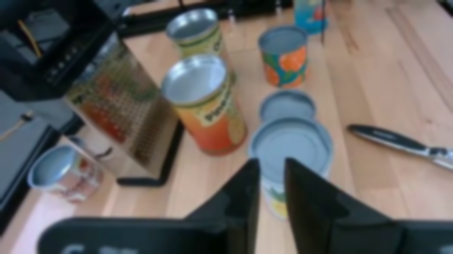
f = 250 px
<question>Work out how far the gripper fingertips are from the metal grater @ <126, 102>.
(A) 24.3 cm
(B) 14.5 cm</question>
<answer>(A)</answer>
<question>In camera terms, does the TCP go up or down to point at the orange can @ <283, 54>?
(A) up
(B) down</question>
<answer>(A)</answer>
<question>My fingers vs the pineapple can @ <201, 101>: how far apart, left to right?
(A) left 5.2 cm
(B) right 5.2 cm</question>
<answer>(A)</answer>
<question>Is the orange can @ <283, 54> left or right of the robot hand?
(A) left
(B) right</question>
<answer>(B)</answer>
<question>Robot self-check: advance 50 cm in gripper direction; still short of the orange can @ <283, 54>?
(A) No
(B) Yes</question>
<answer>(A)</answer>
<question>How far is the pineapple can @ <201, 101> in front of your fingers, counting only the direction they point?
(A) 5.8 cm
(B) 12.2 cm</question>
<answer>(B)</answer>
